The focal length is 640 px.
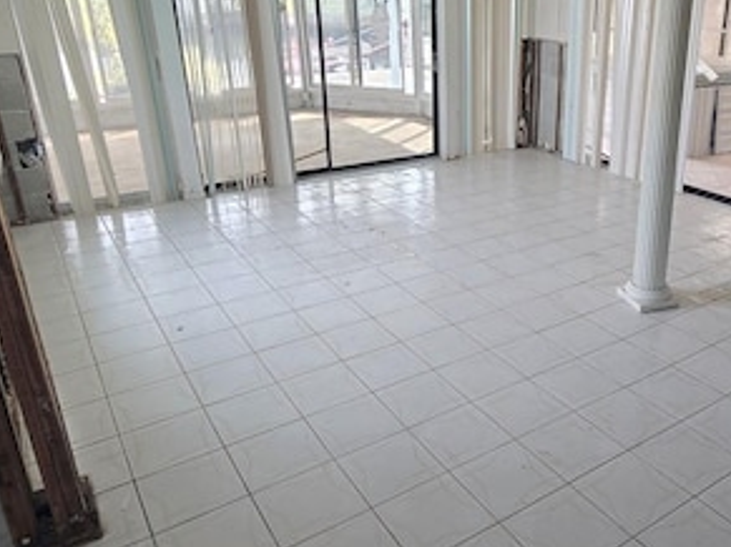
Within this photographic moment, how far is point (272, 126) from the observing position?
240 inches

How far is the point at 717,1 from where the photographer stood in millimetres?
7014

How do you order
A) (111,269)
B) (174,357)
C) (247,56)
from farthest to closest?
1. (247,56)
2. (111,269)
3. (174,357)

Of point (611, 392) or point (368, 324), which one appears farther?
point (368, 324)

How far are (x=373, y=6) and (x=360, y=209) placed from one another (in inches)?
185

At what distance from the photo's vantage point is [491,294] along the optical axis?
400cm

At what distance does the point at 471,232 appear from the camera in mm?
5003

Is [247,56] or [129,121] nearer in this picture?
[247,56]

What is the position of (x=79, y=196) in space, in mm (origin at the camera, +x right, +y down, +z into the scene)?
(-2205, -647, 5739)

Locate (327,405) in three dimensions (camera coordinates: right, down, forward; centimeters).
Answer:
(-13, 60, 314)

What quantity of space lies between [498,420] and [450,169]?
4.15 m

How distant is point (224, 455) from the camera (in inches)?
114

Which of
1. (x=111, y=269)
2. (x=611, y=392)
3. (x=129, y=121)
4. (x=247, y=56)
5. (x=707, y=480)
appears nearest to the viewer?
(x=707, y=480)

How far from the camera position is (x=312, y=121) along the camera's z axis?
8.51m

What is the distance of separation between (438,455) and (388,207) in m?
3.23

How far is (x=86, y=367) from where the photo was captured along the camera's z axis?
365 cm

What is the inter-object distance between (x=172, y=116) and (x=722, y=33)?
251 inches

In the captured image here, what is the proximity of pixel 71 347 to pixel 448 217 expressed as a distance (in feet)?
9.22

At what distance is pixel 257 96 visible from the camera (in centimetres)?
597

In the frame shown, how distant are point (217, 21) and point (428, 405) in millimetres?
3963

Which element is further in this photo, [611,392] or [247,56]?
[247,56]

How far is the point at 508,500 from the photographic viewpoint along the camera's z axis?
246cm

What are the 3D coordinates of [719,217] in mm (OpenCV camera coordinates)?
(3062, -482, 5032)
